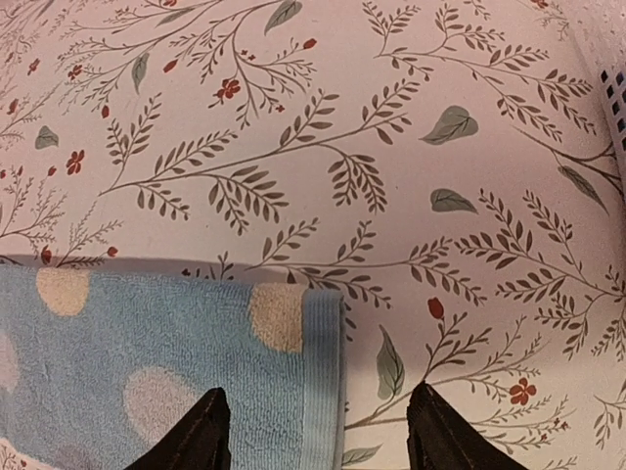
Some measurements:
Question: Depth-wise, which is further back, point (76, 214) or point (176, 447)?
Answer: point (76, 214)

Question: Depth estimate for point (330, 32), please. Give it in inches. Digits only.
Answer: 6.4

Question: From this vantage point, how far off is point (300, 340) in inches? Digits only.
Answer: 5.1

